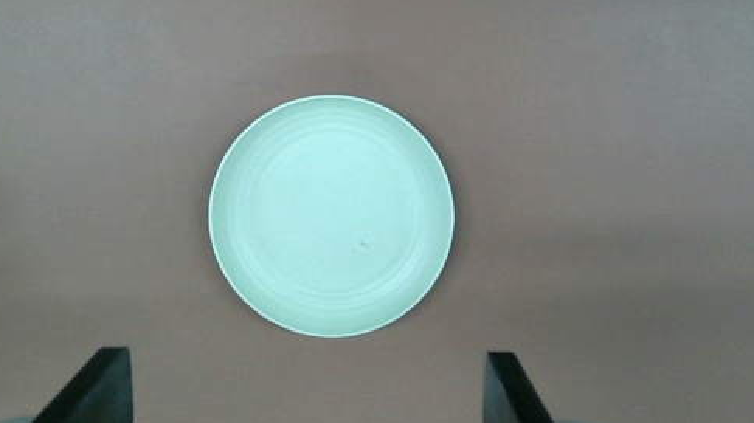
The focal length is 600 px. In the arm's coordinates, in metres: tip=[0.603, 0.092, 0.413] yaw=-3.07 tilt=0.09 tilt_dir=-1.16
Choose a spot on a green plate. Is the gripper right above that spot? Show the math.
Green plate: at (331, 214)
Going straight down, the gripper lands at: (351, 197)
Gap right in the image ≈ -0.019 m
Gap up in the image ≈ -0.017 m
Image right, in the arm's axes = (cos(yaw), sin(yaw)) = (cos(-3.07), sin(-3.07)) = (-0.997, -0.072)
Image up, in the arm's axes = (-sin(yaw), cos(yaw)) = (0.072, -0.997)
Move = gap right × image right + gap up × image up = -0.019 × (-0.997, -0.072) + (-0.017) × (0.072, -0.997) = (0.018, 0.018) m
Goal = tip + move = (0.603, 0.092) + (0.018, 0.018) = (0.621, 0.110) m
Length of the move = √(0.018² + 0.018²) = 0.025 m
Lined up (within 0.02 m)? 0.025 ≥ 0.02, so no
